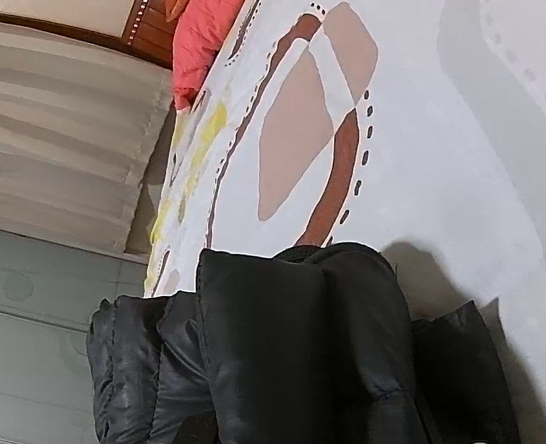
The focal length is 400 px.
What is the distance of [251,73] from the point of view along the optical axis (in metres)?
0.436

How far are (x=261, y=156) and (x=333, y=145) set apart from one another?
11.9cm

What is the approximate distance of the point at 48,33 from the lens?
4.522 feet

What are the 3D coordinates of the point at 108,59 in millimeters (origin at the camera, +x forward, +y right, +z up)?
(1468, -697, 692)

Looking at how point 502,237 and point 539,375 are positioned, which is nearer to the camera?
point 539,375

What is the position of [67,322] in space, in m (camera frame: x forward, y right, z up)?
(2.052, -1.219, -0.532)

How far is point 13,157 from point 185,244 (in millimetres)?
1889

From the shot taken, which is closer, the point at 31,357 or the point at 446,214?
the point at 446,214

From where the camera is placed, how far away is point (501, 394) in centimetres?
7.4

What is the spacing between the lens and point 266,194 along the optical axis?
265 millimetres

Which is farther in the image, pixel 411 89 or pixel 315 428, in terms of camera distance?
pixel 411 89

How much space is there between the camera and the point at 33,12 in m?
1.373

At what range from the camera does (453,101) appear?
118 millimetres

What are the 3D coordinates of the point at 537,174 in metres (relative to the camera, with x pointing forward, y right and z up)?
(0.081, 0.063, 0.014)

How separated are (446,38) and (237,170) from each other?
0.813 feet

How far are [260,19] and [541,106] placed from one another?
532 millimetres

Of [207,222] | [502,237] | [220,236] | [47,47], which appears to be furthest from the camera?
[47,47]

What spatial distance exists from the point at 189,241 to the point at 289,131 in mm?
268

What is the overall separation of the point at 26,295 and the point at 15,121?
101.7 centimetres

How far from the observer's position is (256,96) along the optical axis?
1.236 ft

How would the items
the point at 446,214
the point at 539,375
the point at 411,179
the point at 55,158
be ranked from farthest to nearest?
the point at 55,158 → the point at 411,179 → the point at 446,214 → the point at 539,375

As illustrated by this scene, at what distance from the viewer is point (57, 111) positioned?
1651 millimetres

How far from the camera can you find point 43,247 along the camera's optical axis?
228.1 cm
